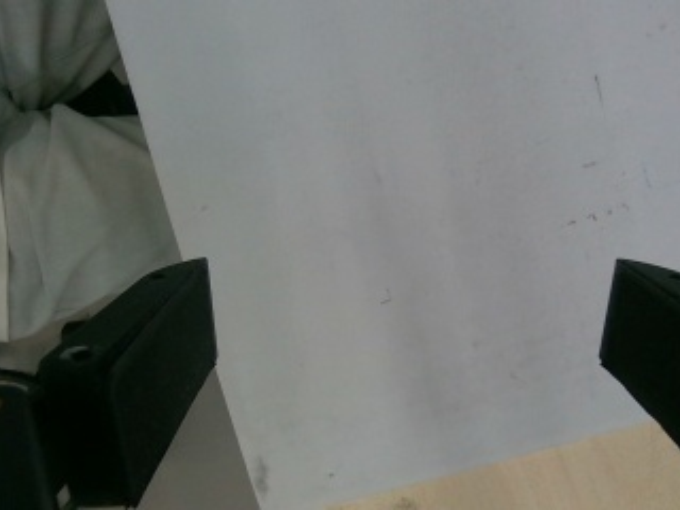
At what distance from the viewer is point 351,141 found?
245 millimetres

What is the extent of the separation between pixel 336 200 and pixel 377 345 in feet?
0.266

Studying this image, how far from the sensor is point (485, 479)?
0.846ft

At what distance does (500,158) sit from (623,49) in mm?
85

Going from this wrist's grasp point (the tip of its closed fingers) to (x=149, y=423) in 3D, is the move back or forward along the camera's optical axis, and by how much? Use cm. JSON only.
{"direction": "back", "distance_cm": 4.0}

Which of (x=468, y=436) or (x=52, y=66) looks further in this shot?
(x=52, y=66)

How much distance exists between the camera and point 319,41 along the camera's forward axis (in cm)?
24.2

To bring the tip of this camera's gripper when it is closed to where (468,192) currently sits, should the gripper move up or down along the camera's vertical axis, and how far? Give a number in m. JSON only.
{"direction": "up", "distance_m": 0.040}

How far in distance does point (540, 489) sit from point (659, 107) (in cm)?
22.0

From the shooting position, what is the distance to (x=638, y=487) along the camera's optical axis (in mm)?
254

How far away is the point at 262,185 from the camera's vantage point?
0.818ft

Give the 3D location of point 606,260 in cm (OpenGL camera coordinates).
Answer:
(14.3, -0.3, -23.9)

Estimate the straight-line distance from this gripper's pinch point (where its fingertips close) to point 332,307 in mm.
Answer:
142

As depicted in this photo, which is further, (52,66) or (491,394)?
(52,66)

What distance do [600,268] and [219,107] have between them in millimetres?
221

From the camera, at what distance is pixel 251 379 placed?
10.09 inches

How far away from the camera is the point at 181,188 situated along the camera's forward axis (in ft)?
0.829

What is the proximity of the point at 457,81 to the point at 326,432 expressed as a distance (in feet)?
0.662

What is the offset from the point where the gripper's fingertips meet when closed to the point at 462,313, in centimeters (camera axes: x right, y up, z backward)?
(5.1, -2.5, -13.4)

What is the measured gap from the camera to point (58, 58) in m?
0.433

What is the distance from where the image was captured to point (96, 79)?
483mm

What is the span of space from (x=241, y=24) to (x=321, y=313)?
15.9 cm

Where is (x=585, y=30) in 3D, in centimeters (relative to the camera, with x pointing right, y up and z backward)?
(12.8, 11.7, -23.3)

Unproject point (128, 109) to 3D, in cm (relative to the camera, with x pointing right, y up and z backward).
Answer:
(-22.5, 15.5, -50.3)
